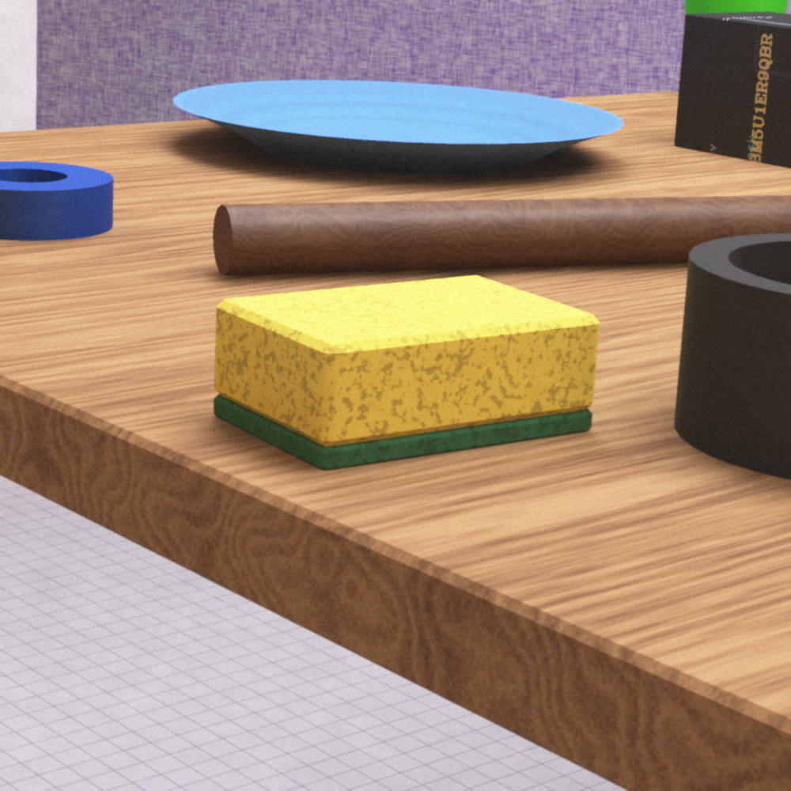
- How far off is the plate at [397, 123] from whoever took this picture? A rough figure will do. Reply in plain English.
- The estimated depth of the plate at [397, 123] from the camera is 111 centimetres.
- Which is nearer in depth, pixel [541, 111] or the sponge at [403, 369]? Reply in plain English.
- Looking at pixel [541, 111] and the sponge at [403, 369], the camera sits closer to the sponge at [403, 369].
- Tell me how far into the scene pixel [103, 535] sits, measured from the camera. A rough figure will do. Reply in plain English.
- From the lens, pixel [103, 535] is about 276 centimetres away.
